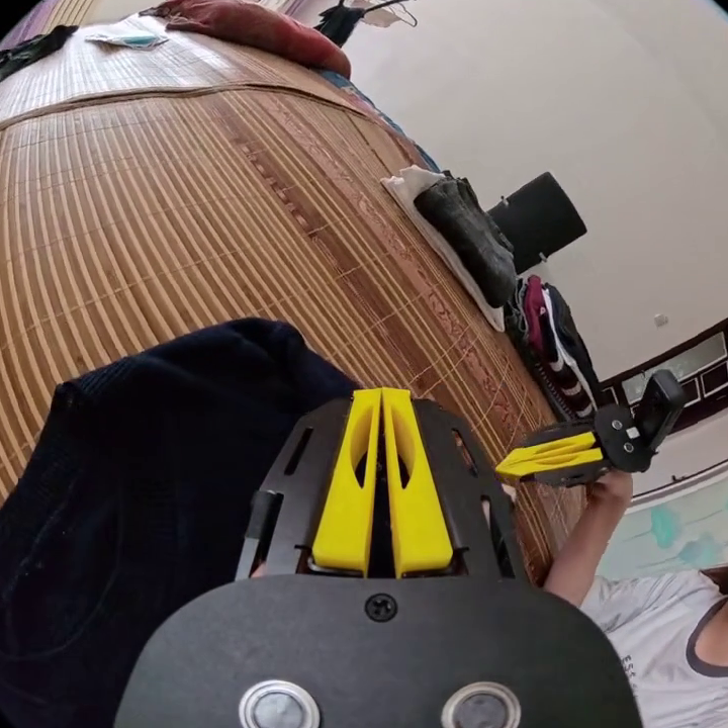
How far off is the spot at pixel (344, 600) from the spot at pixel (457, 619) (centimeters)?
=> roughly 2.3 centimetres
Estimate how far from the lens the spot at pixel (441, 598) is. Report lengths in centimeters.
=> roughly 4.3 centimetres
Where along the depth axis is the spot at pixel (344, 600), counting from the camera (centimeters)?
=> roughly 4.4 centimetres
